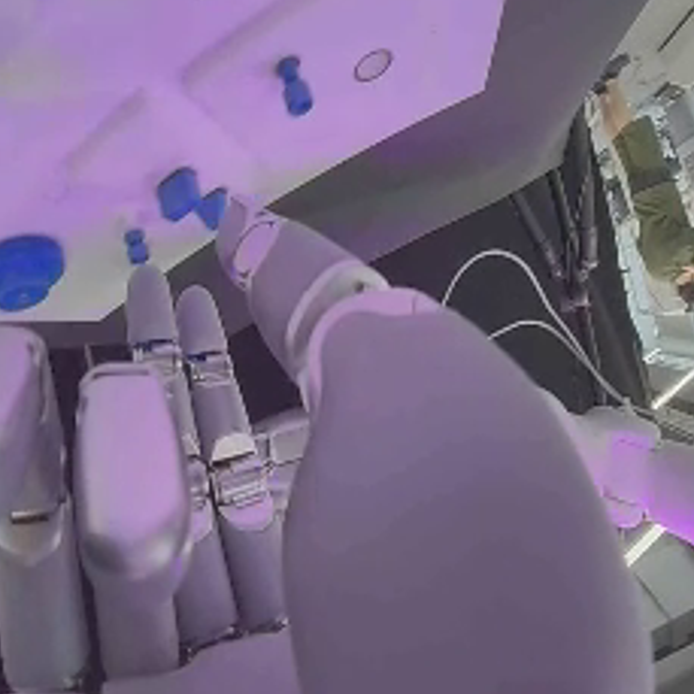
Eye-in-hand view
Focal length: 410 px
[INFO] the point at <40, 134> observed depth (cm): 14
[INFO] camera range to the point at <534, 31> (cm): 23
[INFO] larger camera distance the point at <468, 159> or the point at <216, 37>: point at <468, 159>
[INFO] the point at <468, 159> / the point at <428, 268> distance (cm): 30
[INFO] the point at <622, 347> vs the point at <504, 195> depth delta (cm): 74
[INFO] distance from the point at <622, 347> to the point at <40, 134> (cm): 176
